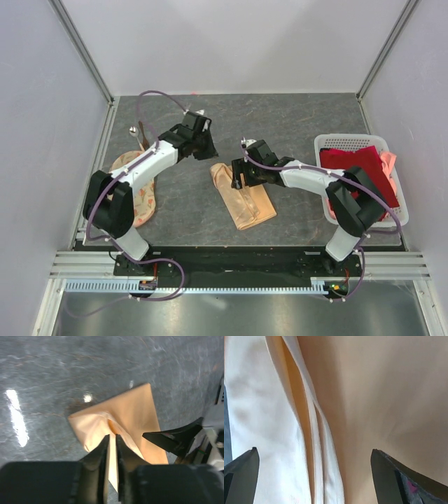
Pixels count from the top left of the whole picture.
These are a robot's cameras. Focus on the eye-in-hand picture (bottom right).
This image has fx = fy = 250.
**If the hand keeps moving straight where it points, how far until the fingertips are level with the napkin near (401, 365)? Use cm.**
4

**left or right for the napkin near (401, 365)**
right

